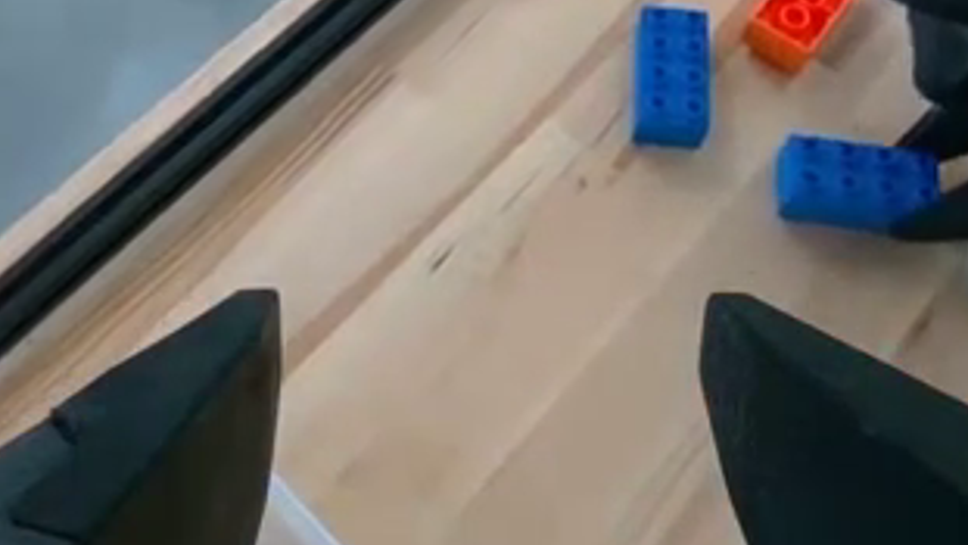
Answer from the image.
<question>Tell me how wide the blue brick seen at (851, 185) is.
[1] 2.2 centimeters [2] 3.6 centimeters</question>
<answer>2</answer>
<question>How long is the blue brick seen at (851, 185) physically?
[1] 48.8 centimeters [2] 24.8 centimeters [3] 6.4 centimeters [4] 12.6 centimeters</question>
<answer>3</answer>
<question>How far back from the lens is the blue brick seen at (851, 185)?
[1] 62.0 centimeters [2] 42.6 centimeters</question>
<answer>2</answer>
